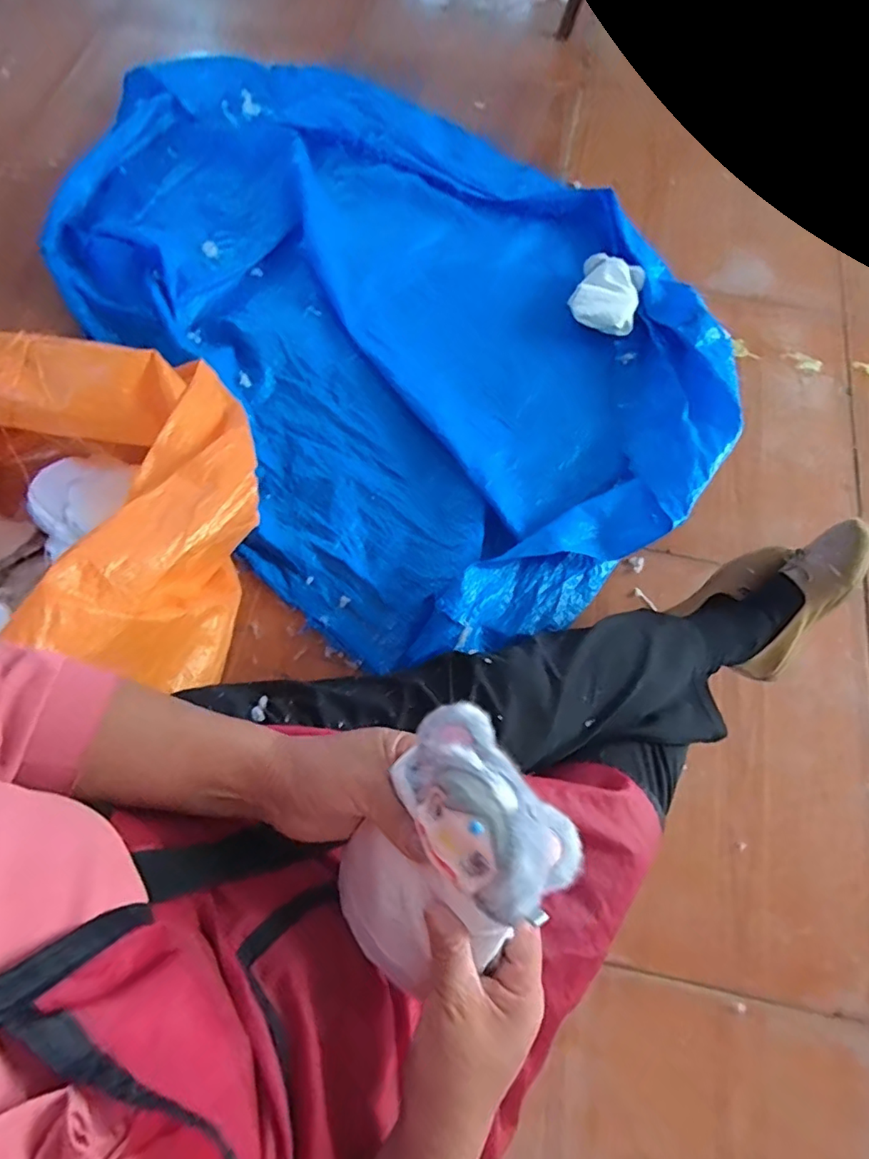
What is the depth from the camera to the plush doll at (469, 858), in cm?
33.5
